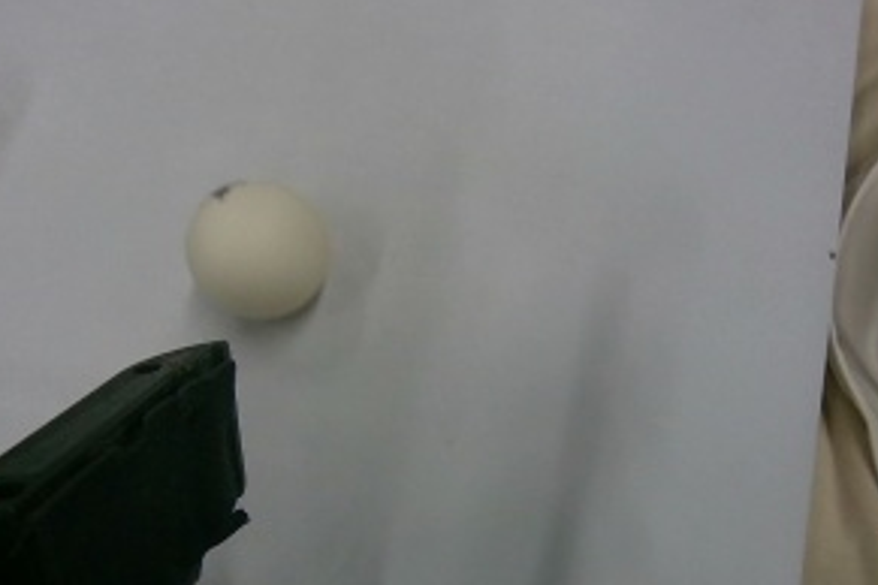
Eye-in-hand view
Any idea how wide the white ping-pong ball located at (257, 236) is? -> 3.7 centimetres
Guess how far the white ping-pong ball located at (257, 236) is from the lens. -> 17.8 centimetres
